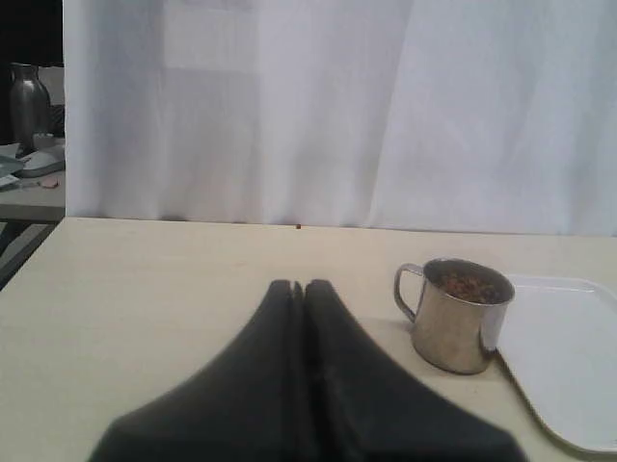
does point [142, 206] sit further than 400 millimetres away from the lens -> Yes
Okay, point [205, 397] versus point [243, 37]: which one's closer to the camera? -> Point [205, 397]
Measure point [521, 153] to point [206, 174], straight line. (in mm) -> 456 millimetres
Quick check: how far is point [205, 397] from point [393, 319]? (in mm) -> 473 millimetres
Is point [393, 319] located more distant from the camera compared to point [206, 174]? -> No
At what distance from the camera does point [331, 149] appear? (in mm) -> 668 millimetres
Give me the direct distance from point [243, 37] to point [331, 149]. (in mm) -> 188 millimetres
